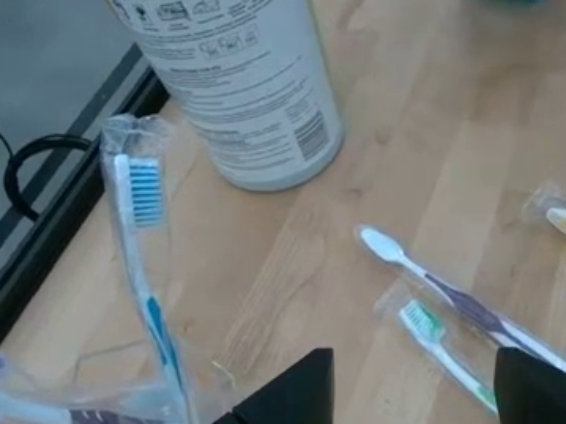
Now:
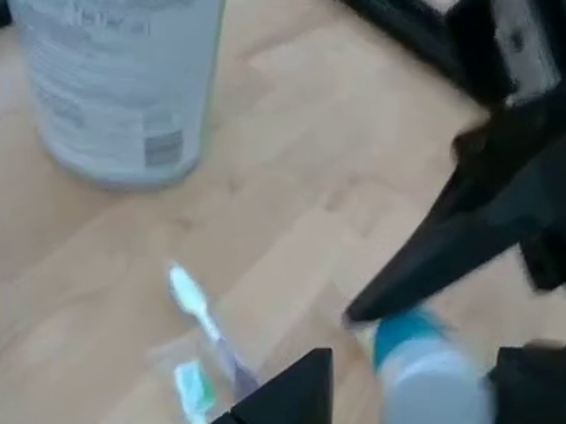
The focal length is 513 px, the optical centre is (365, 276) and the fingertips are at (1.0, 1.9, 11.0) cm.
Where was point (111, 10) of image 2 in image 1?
[225, 34]
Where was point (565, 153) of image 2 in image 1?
out of view
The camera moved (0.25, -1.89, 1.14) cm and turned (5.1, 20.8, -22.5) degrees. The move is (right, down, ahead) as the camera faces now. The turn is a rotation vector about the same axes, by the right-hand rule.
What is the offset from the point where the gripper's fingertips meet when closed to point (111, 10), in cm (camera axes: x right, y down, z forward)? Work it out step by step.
Match in image 1: (225, 34)
Lens distortion: small
Without the rotation = (225, 34) rotated by (-5.1, -20.8, 22.5) degrees = (125, -19)
Disparity in y = -19 - 10 = -29 px
Pixels from centre = -19 - 276 = -295 px
Depth = (focal length * move down - pixels from centre * move ahead) / disparity = (513 * (-1.89) - (-295) * 1.14) / (-29) = (-969.57 - (-336.3)) / (-29) = -633.27 / (-29) = 21.8 cm
Right of the camera: about -10.9 cm
Down from the camera: about -11.4 cm
From the fingertips = (right, down, depth) - fingertips = (-10.9, -11.4, 21.8) - (1.0, 1.9, 11.0) = (-11.9, -13.3, 10.8) cm
Would the fingertips close on that exact spot? no
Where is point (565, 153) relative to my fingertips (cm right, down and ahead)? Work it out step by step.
Match in image 1: out of view, so can't triangulate
Depth by eye: about 12.1 cm
Right of the camera = (x - centre x) * depth / focal length = (565 - 365) * 12.1 / 513 = 4.7 cm
Down from the camera = (y - centre y) * depth / focal length = (153 - 276) * 12.1 / 513 = -2.9 cm
From the fingertips = (right, down, depth) - fingertips = (4.7, -2.9, 12.1) - (1.0, 1.9, 11.0) = (3.7, -4.8, 1.1) cm
Would the fingertips close on that exact spot? no
